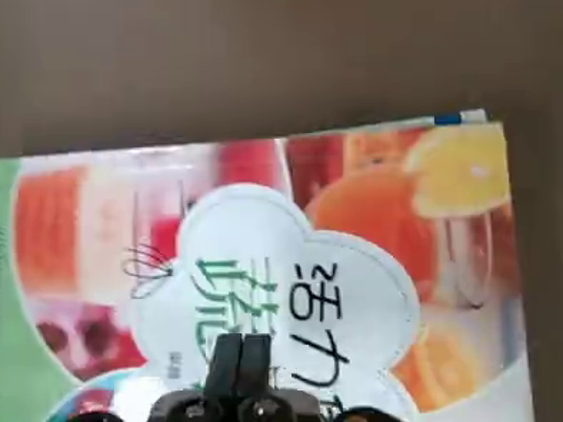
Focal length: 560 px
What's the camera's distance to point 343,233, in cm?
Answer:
Point 343,233 sits about 19.1 cm away.
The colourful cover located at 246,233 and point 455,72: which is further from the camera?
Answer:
It would be point 455,72.
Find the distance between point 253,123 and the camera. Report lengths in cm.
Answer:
I'd say 25.3 cm.
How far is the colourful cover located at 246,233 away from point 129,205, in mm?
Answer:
It's about 47 mm.
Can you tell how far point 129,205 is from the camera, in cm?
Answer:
About 20.8 cm.
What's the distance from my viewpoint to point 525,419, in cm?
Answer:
Roughly 17.9 cm from the viewpoint.
